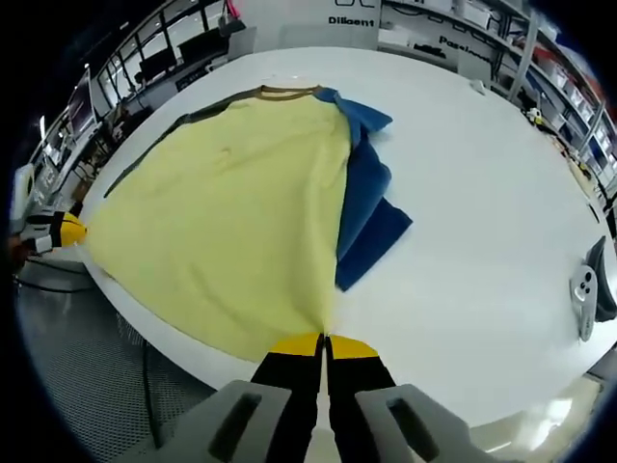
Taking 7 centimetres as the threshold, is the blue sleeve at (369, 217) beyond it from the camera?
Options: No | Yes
Yes
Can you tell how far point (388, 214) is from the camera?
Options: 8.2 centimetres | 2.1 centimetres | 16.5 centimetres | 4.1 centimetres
16.5 centimetres
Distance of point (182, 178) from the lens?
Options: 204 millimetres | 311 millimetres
204 millimetres
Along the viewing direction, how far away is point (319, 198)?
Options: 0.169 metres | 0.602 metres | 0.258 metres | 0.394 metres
0.169 metres
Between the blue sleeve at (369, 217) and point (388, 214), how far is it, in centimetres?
1.8 centimetres.
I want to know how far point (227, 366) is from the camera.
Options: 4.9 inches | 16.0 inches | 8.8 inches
4.9 inches
